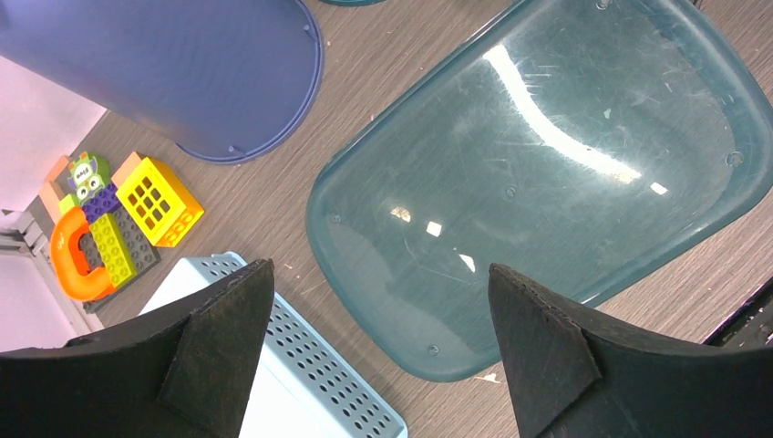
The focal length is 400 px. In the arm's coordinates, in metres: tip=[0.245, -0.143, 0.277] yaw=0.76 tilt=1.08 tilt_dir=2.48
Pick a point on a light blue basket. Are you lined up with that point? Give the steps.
Light blue basket: pixel (307, 380)
Spot straight below the gripper: (442, 283)
Gap right in the picture ≈ -0.125 m
Gap up in the picture ≈ -0.084 m
Picture right, in the arm's axes = (cos(yaw), sin(yaw)) = (cos(0.76), sin(0.76)) = (0.725, 0.689)
Picture up, in the arm's axes = (-sin(yaw), cos(yaw)) = (-0.689, 0.725)
Move = gap right · picture right + gap up · picture up = -0.125 · (0.725, 0.689) + (-0.084) · (-0.689, 0.725) = (-0.033, -0.147) m
Target = tip + move = (0.245, -0.143) + (-0.033, -0.147) = (0.212, -0.290) m
Distance to move = √((-0.033)² + (-0.147)²) = 0.151 m
Lined up (within 0.02 m)? 0.151 ≥ 0.02, so no
